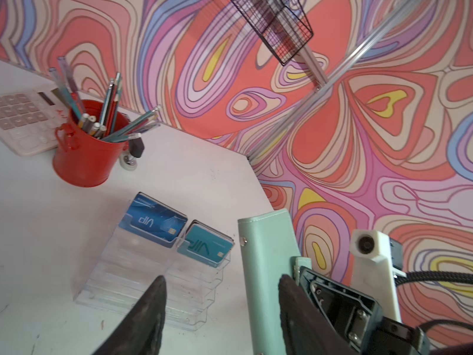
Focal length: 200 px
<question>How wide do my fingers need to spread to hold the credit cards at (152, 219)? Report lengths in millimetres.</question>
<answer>Probably around 57 millimetres.</answer>
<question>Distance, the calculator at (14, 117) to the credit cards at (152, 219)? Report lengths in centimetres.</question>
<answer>Estimated: 29.3 centimetres.</answer>
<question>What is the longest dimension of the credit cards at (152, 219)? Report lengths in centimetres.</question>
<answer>Estimated 8.8 centimetres.</answer>
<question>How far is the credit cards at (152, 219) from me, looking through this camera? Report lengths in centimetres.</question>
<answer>Maybe 30.7 centimetres.</answer>
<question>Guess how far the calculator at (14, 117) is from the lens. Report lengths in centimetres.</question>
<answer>The calculator at (14, 117) sits about 33.7 centimetres away.</answer>
